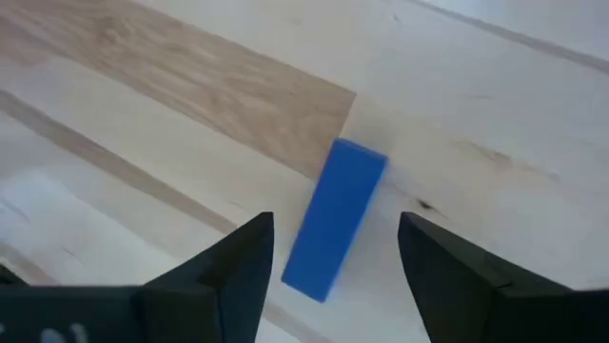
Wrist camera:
the blue block at (x=354, y=167) real width: 2.3 cm.
the blue block at (x=354, y=167) distance to camera: 13.0 cm.
